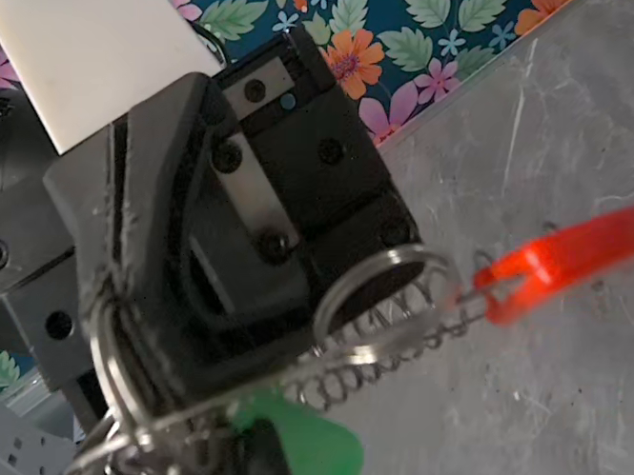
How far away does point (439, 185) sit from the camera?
69.5 cm

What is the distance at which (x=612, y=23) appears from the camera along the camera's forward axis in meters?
0.691

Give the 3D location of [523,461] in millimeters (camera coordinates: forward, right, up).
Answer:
(521, 140, -139)

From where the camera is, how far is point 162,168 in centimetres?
13.3

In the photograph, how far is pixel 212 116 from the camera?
16.2 centimetres

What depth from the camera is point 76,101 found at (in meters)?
0.165

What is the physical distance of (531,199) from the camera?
0.630 meters

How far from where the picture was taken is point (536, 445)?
521 mm

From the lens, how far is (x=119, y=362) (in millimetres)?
99

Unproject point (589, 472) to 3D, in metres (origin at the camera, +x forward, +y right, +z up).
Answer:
(0.497, 0.175, -0.137)

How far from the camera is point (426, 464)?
554 millimetres

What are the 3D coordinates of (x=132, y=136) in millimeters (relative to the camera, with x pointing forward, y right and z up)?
(142, -42, 22)
